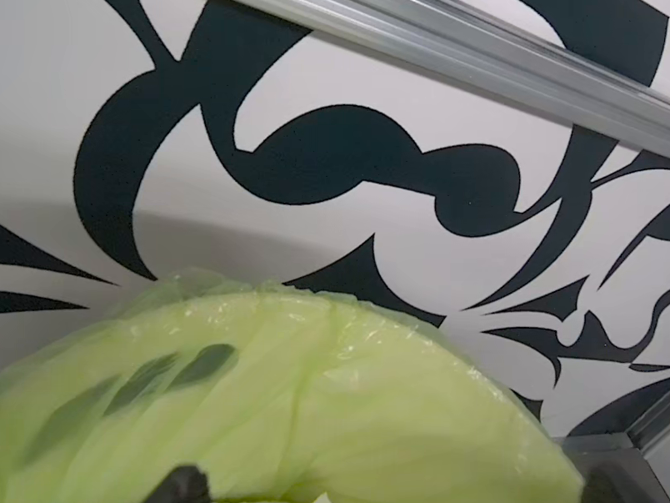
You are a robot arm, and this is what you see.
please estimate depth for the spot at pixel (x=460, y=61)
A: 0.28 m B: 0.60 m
A
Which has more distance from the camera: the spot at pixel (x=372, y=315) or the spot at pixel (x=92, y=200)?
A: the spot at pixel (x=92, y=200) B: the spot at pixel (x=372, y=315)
A
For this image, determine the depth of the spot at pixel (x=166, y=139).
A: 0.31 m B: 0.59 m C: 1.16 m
A
